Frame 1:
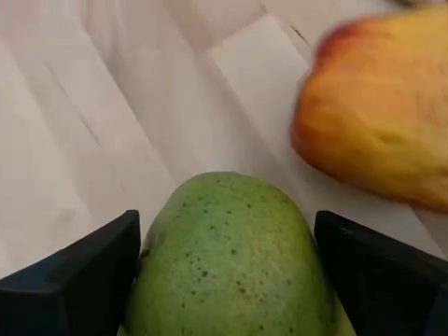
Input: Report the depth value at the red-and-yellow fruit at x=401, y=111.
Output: Roughly 3.5 inches.
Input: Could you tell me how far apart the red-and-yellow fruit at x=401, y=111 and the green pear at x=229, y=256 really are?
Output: Roughly 2.5 inches.
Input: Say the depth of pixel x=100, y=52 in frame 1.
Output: Roughly 6.6 inches.
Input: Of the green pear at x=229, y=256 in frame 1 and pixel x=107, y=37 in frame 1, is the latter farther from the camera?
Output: Yep.
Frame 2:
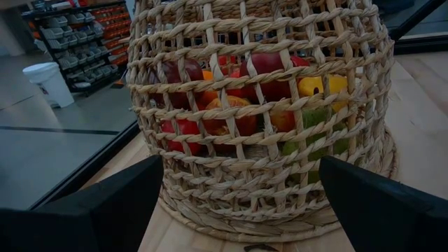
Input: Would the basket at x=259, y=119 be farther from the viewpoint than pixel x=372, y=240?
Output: Yep.
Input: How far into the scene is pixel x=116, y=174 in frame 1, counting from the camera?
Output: Roughly 6.1 inches.
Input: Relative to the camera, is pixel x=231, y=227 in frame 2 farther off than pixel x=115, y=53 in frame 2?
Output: Nope.
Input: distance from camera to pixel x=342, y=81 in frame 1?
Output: Roughly 3.8 inches.
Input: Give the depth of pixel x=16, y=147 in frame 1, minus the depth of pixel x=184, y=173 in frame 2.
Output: -2.5 inches.
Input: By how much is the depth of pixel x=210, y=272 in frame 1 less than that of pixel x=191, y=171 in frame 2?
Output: 5.9 inches.
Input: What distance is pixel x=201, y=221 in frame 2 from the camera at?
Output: Roughly 10.0 inches.
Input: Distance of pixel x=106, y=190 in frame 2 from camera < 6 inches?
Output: Yep.
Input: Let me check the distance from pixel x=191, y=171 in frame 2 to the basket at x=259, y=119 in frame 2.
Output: Roughly 3.5 inches.
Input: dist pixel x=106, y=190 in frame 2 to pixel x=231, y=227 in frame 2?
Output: Roughly 7.8 inches.
